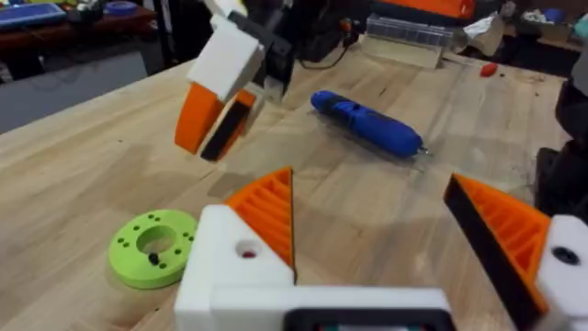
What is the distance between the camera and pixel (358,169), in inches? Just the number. 18.6
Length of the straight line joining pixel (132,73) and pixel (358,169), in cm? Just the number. 139.2
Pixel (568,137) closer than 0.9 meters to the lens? Yes.
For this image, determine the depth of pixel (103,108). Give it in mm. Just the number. 581
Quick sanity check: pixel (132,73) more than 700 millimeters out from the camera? Yes.
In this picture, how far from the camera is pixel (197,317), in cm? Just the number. 11.2
